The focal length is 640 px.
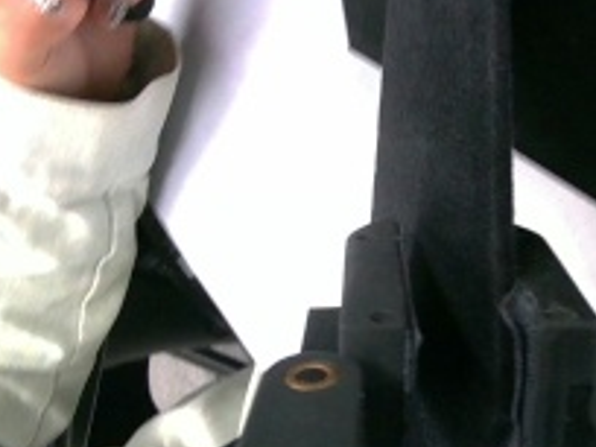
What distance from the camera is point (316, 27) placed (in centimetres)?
25.0

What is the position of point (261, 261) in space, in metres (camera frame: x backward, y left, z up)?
(-0.288, 0.015, -0.017)

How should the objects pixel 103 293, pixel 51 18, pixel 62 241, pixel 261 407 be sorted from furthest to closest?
pixel 103 293 > pixel 62 241 > pixel 51 18 > pixel 261 407

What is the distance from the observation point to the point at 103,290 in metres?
0.386

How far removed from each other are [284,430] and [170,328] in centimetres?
46.3

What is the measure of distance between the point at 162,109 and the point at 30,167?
0.203 feet

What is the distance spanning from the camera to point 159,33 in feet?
1.063

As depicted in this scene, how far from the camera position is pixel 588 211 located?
15.9 cm

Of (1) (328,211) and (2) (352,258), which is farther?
(1) (328,211)

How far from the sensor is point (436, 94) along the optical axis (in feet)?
0.337

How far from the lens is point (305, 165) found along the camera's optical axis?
0.260 m

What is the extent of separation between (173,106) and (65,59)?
83 millimetres

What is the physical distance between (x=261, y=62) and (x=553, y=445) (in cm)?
23.5

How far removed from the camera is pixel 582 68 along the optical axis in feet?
0.511

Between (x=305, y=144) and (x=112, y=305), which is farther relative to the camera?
(x=112, y=305)

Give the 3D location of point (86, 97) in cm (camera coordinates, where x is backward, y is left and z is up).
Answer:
(-29.6, 9.2, 5.6)

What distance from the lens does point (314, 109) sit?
254mm

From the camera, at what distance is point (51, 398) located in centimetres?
44.2

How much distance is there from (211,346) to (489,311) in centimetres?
49.2

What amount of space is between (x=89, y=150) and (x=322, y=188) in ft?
0.360

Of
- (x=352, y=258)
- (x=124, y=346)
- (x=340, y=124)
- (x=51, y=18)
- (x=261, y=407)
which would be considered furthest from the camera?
(x=124, y=346)

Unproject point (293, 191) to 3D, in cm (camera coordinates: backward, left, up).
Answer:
(-26.6, 0.1, 1.3)

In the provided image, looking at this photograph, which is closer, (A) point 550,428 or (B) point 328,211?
(A) point 550,428
